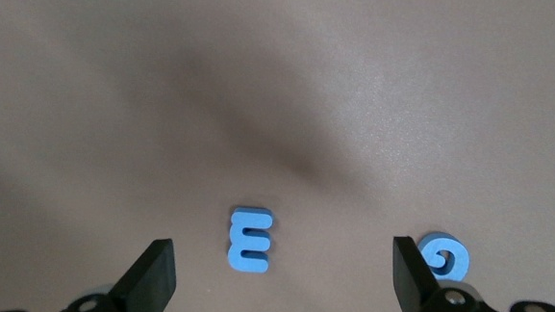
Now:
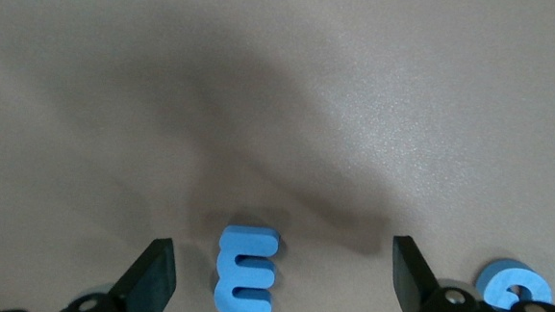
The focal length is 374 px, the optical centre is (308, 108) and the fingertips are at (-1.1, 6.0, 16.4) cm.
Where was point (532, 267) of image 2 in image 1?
[457, 238]
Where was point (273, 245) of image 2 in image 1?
[269, 221]
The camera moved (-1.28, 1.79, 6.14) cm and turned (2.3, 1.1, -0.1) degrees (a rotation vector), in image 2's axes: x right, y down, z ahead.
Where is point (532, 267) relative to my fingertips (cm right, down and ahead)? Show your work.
In image 1: (457, 238)
Lens distortion: small
With the camera's turn undone = (457, 238) rotated by (-2.3, -1.1, 0.1) degrees = (451, 254)
Disparity in x = 451 − 532 = -81 px
Pixels from centre = 451 − 308 = 143 px
Depth = (focal length × move right − pixels from centre × move ahead) ÷ disparity = (374 × (-1.28) − 143 × 6.14) ÷ (-81) = (-478.72 − 878.02) ÷ (-81) = -1356.74 ÷ (-81) = 16.7 cm
Right of the camera = (x − centre x) × depth ÷ focal length = (532 − 308) × 16.7 ÷ 374 = 10.0 cm
Down from the camera = (y − centre y) × depth ÷ focal length = (267 − 108) × 16.7 ÷ 374 = 7.1 cm
Offset = (right, down, depth) − fingertips = (10.0, 7.1, 16.7) − (-1.1, 6.0, 16.4) = (11.1, 1.1, 0.3) cm
Between the fingers? no
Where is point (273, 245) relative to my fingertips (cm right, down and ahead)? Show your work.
In image 1: (269, 221)
Lens distortion: small
With the camera's turn undone = (269, 221) rotated by (-2.3, -1.1, 0.1) degrees = (261, 238)
Disparity in x = 261 − 273 = -12 px
Pixels from centre = 261 − 308 = -47 px
Depth = (focal length × move right − pixels from centre × move ahead) ÷ disparity = (374 × (-1.28) − (-47) × 6.14) ÷ (-12) = (-478.72 − (-288.58)) ÷ (-12) = -190.14 ÷ (-12) = 15.8 cm
Right of the camera = (x − centre x) × depth ÷ focal length = (273 − 308) × 15.8 ÷ 374 = -1.5 cm
Down from the camera = (y − centre y) × depth ÷ focal length = (245 − 108) × 15.8 ÷ 374 = 5.8 cm
Offset = (right, down, depth) − fingertips = (-1.5, 5.8, 15.8) − (-1.1, 6.0, 16.4) = (-0.4, -0.2, -0.6) cm
Between the fingers? yes
